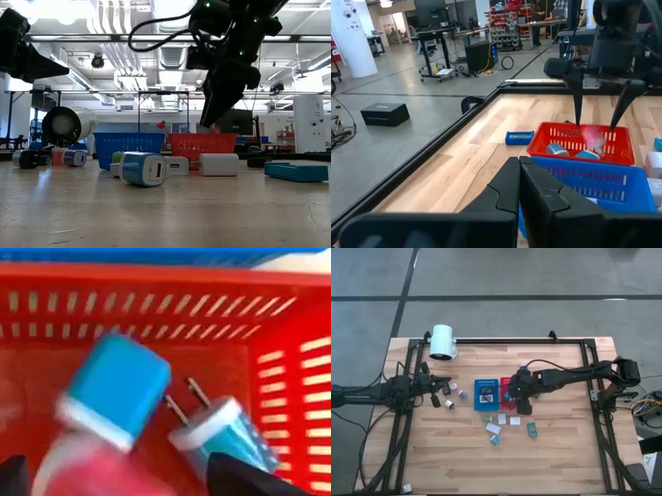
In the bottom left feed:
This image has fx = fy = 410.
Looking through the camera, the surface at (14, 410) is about 17.0 cm away.
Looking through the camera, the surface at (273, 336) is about 19.5 cm away.
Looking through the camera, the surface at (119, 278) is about 13.7 cm away.
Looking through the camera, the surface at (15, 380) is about 17.2 cm away.
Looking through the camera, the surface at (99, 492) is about 13.3 cm away.
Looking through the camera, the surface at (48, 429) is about 17.3 cm away.
